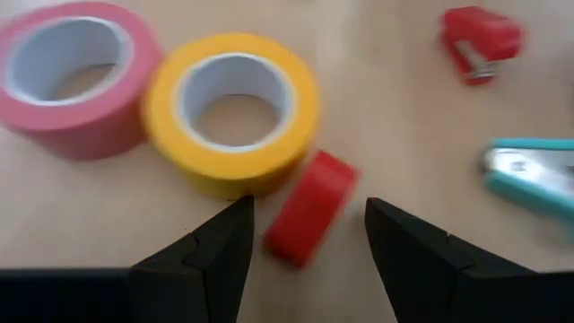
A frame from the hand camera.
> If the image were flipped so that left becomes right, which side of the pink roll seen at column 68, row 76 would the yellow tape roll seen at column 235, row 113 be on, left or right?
Left.
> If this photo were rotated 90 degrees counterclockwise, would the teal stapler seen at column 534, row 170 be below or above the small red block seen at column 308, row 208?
Above.
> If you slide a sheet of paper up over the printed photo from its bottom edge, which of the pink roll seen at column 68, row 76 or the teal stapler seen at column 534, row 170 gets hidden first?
The teal stapler.
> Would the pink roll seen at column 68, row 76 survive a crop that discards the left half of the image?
No.
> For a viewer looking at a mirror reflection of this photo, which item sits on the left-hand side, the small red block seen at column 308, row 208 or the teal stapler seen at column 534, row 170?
The teal stapler.
